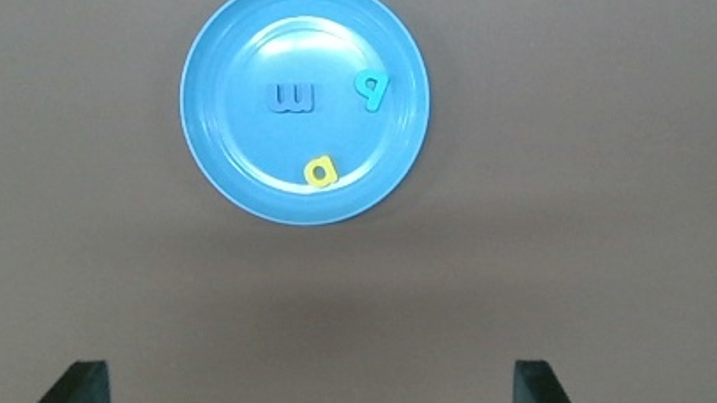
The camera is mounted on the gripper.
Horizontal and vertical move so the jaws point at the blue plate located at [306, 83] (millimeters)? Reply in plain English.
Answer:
31 millimeters to the left and 55 millimeters up in the gripper's own frame.
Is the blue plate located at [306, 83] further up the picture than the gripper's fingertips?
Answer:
Yes.
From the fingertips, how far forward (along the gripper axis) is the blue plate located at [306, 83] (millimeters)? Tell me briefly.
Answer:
Approx. 400 millimeters.
